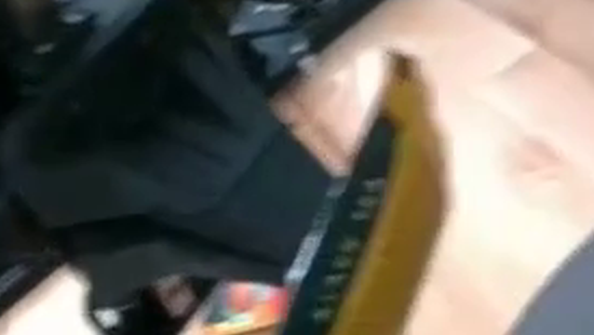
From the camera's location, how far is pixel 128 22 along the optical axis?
150 millimetres

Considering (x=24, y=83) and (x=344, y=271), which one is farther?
(x=24, y=83)

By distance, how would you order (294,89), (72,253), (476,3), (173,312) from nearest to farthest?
(72,253)
(173,312)
(476,3)
(294,89)

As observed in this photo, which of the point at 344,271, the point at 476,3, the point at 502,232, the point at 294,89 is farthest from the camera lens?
the point at 294,89

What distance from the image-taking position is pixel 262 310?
427 mm

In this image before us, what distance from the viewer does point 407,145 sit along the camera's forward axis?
113 millimetres

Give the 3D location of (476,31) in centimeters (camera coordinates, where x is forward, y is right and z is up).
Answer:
(50.6, 11.9, 9.0)

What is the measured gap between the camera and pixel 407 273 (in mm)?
115

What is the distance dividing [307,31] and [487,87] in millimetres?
183

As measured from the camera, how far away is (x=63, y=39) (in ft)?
0.481

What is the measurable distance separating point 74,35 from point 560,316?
262mm

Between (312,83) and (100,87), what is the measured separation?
44.2 cm

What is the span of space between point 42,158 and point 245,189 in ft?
0.137

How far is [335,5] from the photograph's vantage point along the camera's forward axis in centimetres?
59.0

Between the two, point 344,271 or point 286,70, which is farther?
point 286,70

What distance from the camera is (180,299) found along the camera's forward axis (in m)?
0.227

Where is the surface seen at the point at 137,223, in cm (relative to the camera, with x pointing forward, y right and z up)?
(16.1, -3.8, -1.3)

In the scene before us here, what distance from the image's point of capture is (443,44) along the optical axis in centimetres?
51.6

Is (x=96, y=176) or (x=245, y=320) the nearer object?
(x=96, y=176)

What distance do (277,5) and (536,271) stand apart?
350 mm

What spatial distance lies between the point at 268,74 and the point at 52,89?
457 millimetres

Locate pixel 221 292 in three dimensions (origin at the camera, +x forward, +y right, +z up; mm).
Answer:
(461, -51, -84)

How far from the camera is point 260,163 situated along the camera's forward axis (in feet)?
0.487
